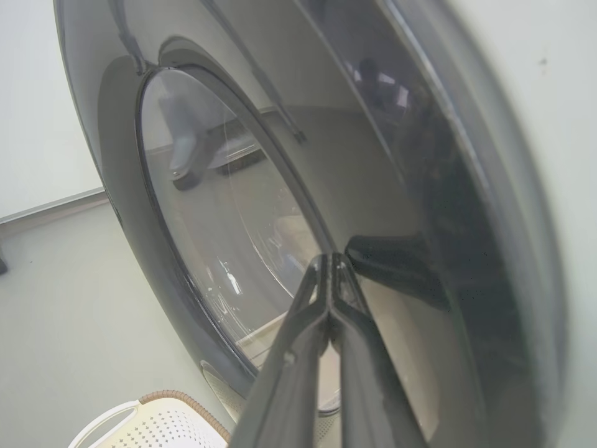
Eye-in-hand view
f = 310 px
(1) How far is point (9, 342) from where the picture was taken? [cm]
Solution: about 73.1 cm
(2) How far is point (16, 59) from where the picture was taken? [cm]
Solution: about 82.9 cm
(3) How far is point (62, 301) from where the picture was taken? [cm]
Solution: about 82.9 cm
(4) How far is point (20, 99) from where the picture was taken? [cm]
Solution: about 90.1 cm
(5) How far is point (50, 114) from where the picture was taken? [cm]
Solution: about 96.5 cm
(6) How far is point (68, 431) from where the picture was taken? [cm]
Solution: about 59.1 cm
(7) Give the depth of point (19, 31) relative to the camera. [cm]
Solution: about 79.6 cm
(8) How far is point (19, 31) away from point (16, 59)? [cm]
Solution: about 7.2 cm
